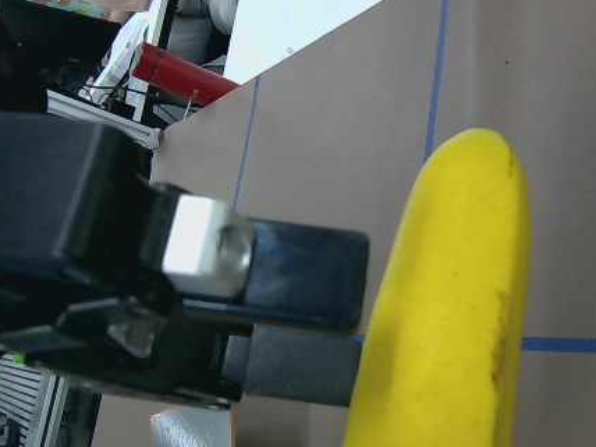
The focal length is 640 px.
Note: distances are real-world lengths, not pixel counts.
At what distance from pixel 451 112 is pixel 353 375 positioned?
46.0 cm

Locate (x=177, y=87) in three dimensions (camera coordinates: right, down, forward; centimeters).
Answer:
(-21.4, -24.4, 118.0)

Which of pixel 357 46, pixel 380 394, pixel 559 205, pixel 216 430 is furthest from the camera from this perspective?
pixel 357 46

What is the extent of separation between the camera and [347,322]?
116 millimetres

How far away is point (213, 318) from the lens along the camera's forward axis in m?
0.12

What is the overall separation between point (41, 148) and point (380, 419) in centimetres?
8.3

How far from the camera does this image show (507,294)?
0.458ft

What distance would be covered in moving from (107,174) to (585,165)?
1.414ft

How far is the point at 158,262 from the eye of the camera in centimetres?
11.6

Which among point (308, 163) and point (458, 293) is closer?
point (458, 293)

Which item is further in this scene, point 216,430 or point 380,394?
point 216,430

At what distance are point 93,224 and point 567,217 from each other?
0.43 meters

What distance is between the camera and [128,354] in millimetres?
147

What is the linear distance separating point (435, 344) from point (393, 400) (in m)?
0.01

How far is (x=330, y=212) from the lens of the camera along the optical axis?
73.3 cm

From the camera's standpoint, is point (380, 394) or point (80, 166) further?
point (380, 394)

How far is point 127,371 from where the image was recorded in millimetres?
168

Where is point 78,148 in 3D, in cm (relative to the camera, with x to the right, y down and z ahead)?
(-3.7, -1.3, 11.3)

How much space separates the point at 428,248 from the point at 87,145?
7.7 centimetres

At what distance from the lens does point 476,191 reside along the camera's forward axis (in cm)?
15.3

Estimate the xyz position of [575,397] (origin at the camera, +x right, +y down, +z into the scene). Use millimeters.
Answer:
(189, 119, 421)

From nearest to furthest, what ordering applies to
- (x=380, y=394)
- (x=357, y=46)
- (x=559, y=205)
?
(x=380, y=394) < (x=559, y=205) < (x=357, y=46)

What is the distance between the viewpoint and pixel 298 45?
1145mm
